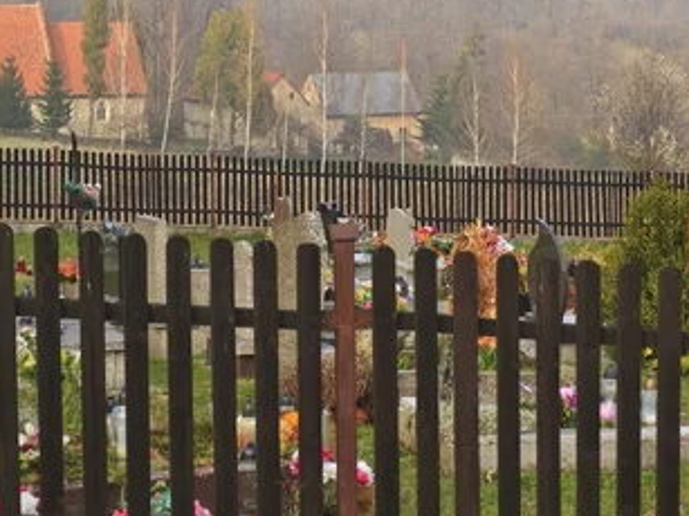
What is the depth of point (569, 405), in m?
10.750
